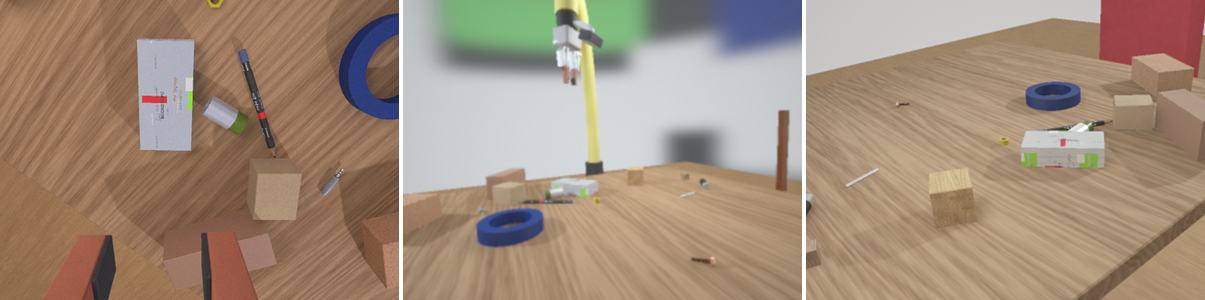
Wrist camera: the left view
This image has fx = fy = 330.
Length of the straight line joining the battery at (225,115) and the plug at (332,182) (m)? -> 0.174m.
The plug at (332,182) — depth (m)? -> 0.441m.
what is distance of the battery at (225,115) to the camera
(in m) -> 0.383m.
If I'm looking through this camera, how far away is the surface at (158,121) (m)? -> 0.374m.
Let me check the distance from the pencil at (256,100) to the block at (189,246). (in m) -> 0.198m.
